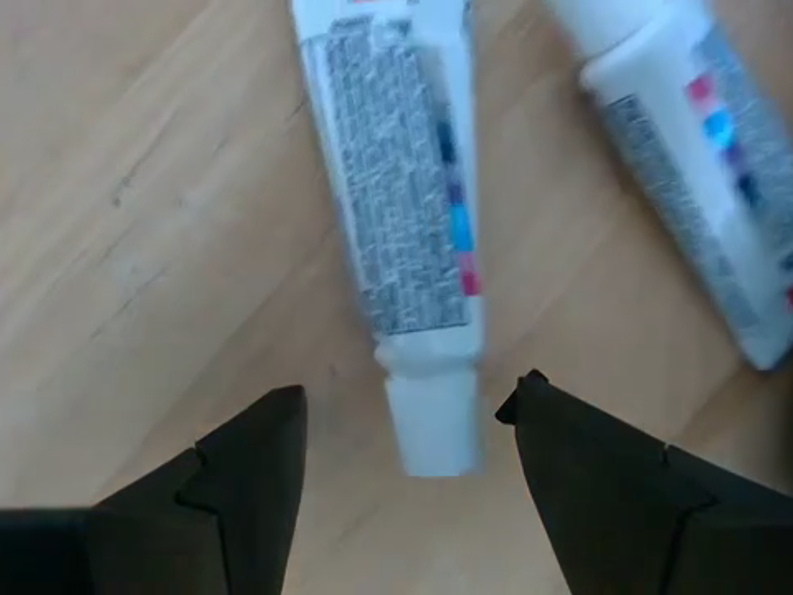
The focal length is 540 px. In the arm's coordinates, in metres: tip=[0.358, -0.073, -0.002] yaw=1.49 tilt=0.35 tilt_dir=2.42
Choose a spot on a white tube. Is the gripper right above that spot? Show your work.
White tube: pixel (400, 232)
Spot straight below the gripper: (407, 396)
Error right in the image ≈ -0.006 m
Error up in the image ≈ 0.033 m
Image right, in the arm's axes = (cos(yaw), sin(yaw)) = (cos(1.49), sin(1.49)) = (0.081, 0.997)
Image up, in the arm's axes = (-sin(yaw), cos(yaw)) = (-0.997, 0.081)
Move = error right × image right + error up × image up = -0.006 × (0.081, 0.997) + 0.033 × (-0.997, 0.081) = (-0.033, -0.003) m
New position = tip + move = (0.358, -0.073) + (-0.033, -0.003) = (0.325, -0.076) m
Length of the move = √((-0.033)² + (-0.003)²) = 0.033 m
Lined up (within 0.02 m)? 0.033 ≥ 0.02, so no
